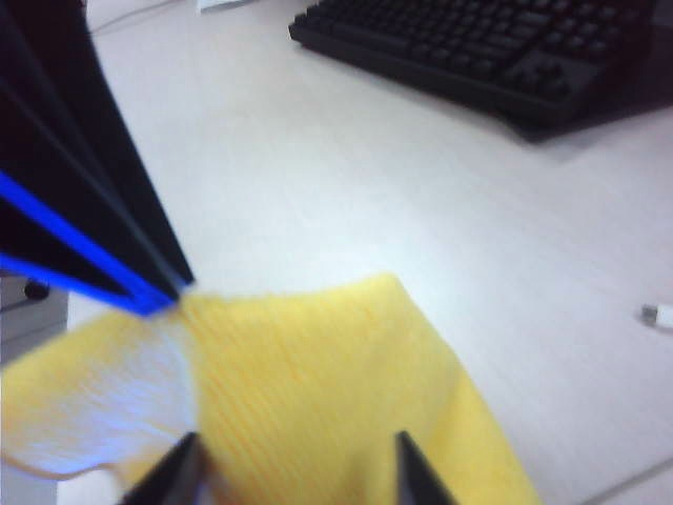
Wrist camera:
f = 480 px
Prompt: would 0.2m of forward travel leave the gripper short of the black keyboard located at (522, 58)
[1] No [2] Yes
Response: 2

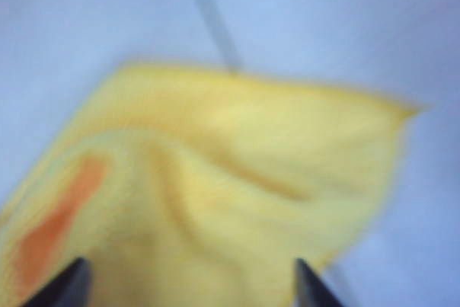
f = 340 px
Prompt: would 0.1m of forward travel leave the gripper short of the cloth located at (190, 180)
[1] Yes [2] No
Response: 2

